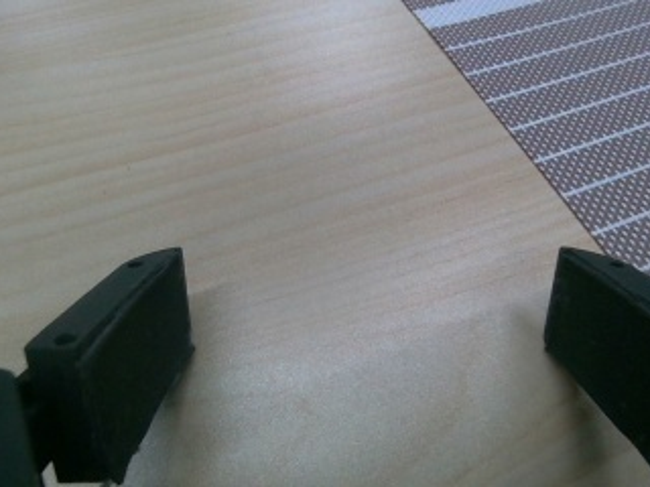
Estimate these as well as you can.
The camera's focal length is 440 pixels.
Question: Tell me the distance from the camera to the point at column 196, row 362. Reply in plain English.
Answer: In camera coordinates, the point at column 196, row 362 has a depth of 9.9 cm.

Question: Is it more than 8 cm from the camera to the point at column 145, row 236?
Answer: yes

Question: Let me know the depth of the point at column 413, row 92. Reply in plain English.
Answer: The camera's distance to the point at column 413, row 92 comes out to 13.9 cm.

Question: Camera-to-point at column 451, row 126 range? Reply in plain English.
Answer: The point at column 451, row 126 has a depth from the camera of 13.2 cm.

